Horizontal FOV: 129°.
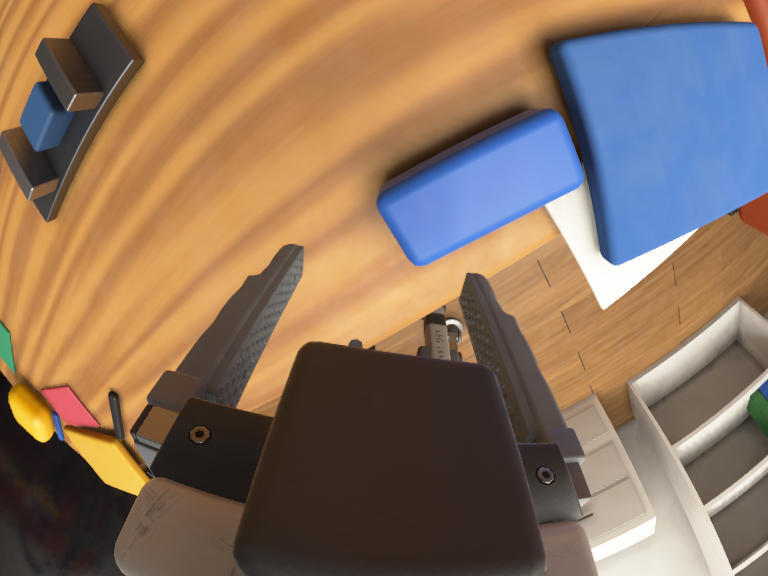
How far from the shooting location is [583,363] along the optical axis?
1.319m

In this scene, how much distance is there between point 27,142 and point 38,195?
6.4cm

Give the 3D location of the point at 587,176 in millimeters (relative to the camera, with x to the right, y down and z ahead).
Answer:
(155, -85, 218)

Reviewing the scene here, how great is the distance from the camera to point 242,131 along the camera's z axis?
0.744ft

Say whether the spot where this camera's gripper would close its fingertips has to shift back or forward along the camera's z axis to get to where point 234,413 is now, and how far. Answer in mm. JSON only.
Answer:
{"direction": "back", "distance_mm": 109}

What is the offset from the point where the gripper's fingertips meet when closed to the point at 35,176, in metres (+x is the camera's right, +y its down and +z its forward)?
(-0.333, -0.100, 0.021)

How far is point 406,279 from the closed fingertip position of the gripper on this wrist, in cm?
11.5

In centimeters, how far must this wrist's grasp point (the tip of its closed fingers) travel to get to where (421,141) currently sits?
11.9

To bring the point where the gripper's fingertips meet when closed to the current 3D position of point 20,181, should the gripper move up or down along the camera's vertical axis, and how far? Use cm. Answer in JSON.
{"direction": "up", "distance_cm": 9.5}

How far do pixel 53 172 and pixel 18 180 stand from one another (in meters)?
0.041

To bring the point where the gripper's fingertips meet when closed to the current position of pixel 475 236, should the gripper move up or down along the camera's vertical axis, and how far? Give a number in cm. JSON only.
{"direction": "up", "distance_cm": 2.7}

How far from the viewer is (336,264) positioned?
27.8 cm

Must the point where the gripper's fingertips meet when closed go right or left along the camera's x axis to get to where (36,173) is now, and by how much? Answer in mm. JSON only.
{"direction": "left", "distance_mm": 335}

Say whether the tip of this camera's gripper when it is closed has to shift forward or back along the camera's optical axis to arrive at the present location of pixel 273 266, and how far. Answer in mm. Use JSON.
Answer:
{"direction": "back", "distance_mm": 31}

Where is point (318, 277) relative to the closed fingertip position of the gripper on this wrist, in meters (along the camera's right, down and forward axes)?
(-0.055, -0.002, 0.115)

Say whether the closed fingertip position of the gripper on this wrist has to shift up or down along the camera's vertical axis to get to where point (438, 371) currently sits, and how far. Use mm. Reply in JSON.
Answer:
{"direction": "down", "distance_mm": 19}

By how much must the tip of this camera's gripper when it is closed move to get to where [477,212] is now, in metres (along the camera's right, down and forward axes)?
(0.060, -0.041, 0.039)

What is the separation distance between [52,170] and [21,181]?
0.124 feet

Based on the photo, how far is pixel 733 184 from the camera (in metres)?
0.184

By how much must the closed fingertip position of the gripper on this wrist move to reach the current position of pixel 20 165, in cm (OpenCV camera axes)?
(-34.6, -10.9, 0.5)
